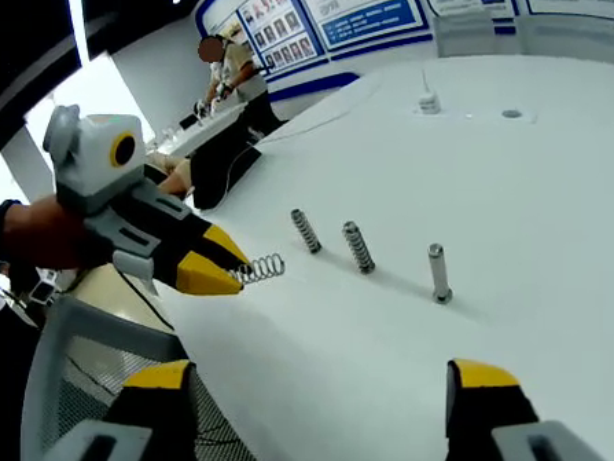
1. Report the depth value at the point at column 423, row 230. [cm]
Its depth is about 29.0 centimeters.
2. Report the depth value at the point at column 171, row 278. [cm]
Its depth is about 18.6 centimeters.
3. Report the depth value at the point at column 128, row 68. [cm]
Its depth is about 327.5 centimeters.
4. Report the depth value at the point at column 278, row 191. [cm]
Its depth is about 51.8 centimeters.
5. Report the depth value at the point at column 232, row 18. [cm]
Its depth is about 307.1 centimeters.
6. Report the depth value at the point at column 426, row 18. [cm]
Its depth is about 164.7 centimeters.
